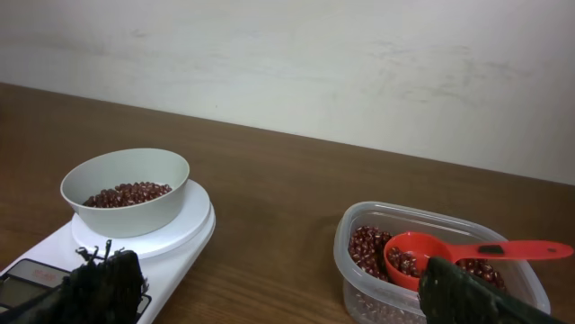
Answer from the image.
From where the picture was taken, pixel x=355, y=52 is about 21.6 inches away.
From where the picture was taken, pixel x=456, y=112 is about 21.4 inches away.
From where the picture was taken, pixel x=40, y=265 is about 10.7 inches away.
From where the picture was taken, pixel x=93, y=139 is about 22.0 inches away.
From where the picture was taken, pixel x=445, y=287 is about 3.2 inches away.
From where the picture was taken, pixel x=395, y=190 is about 18.6 inches away.
